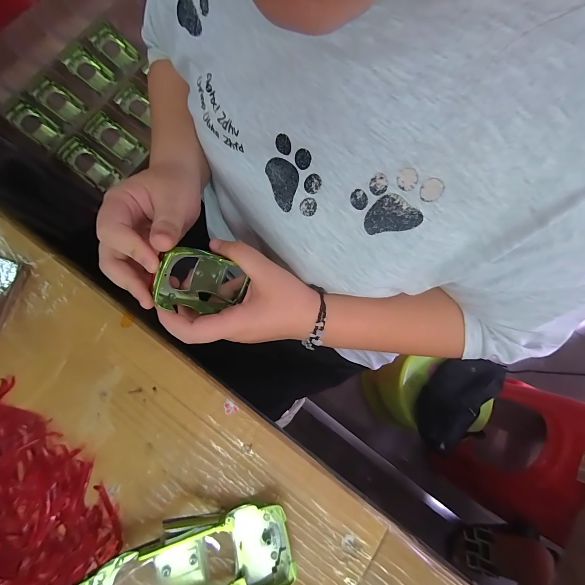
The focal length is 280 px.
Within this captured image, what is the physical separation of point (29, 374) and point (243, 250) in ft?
0.668

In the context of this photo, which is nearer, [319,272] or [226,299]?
[319,272]

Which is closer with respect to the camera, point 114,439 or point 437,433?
point 114,439

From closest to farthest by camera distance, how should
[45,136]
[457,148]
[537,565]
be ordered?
1. [457,148]
2. [45,136]
3. [537,565]

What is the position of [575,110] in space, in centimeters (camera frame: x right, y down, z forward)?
(12.0, -7.7, 11.9)

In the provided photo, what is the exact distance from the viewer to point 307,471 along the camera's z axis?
221mm

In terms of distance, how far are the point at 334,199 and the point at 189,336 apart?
155 millimetres

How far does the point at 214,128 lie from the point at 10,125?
0.600m

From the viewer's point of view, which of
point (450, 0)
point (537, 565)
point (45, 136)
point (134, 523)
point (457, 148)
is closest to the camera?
point (450, 0)

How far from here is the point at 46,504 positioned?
0.669ft

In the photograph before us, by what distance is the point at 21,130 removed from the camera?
560mm

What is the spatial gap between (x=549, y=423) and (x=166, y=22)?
99.0cm

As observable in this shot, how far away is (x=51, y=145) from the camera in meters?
0.558

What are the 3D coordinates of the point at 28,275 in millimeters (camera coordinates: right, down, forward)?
(-230, -15, 245)

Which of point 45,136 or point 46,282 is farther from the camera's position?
point 45,136

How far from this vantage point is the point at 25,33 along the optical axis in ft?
2.056

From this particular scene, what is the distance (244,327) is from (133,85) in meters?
0.598

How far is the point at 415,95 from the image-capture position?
6.01 inches

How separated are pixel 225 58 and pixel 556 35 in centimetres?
20.7

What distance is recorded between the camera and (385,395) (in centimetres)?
84.4

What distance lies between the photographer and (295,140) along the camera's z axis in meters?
0.208

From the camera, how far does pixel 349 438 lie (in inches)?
29.85

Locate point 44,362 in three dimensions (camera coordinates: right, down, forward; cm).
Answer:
(-20.7, 5.8, 23.4)
